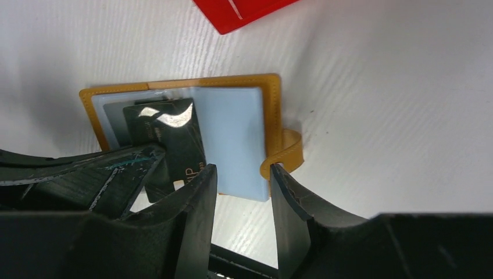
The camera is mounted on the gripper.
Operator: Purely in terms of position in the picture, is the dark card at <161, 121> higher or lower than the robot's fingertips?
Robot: higher
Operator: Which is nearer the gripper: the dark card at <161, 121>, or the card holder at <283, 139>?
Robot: the card holder
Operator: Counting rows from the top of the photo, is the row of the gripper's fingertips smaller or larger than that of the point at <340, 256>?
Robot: smaller
